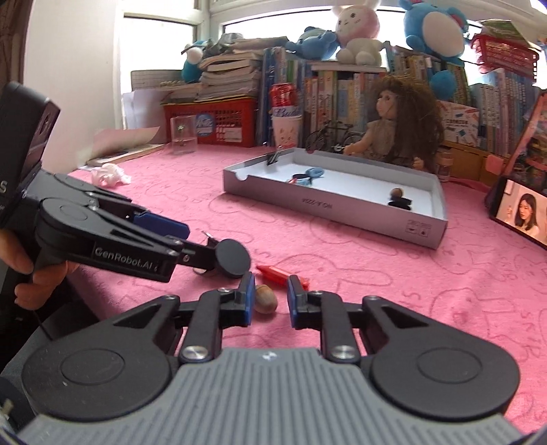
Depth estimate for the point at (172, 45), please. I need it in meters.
0.794 meters.
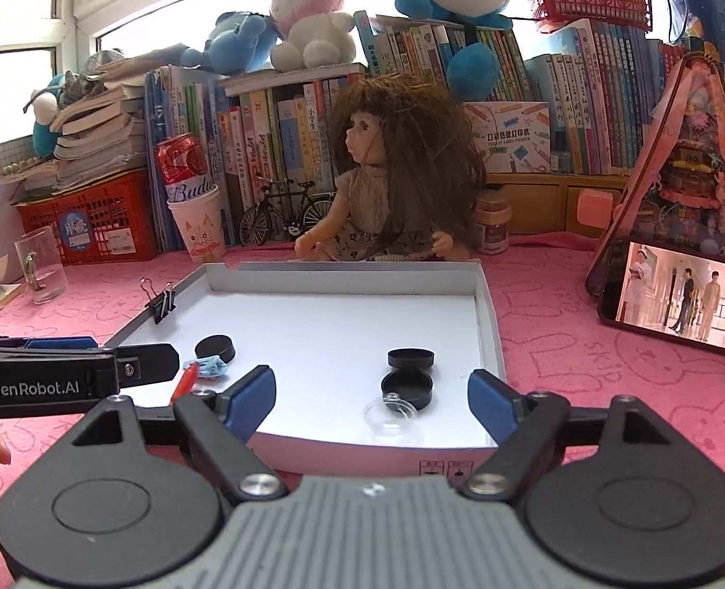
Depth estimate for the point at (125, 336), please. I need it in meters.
0.299 meters.
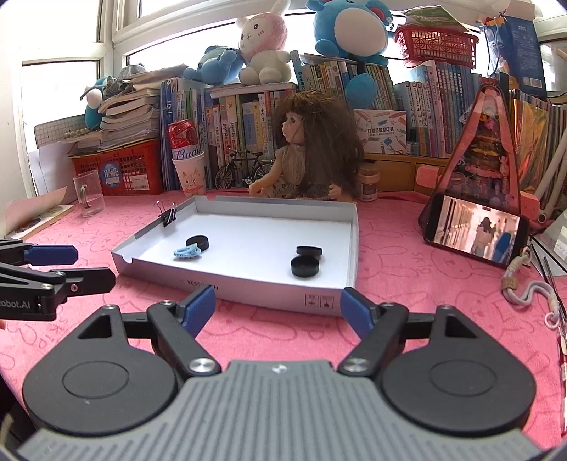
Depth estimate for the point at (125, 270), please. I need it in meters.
0.299 meters.
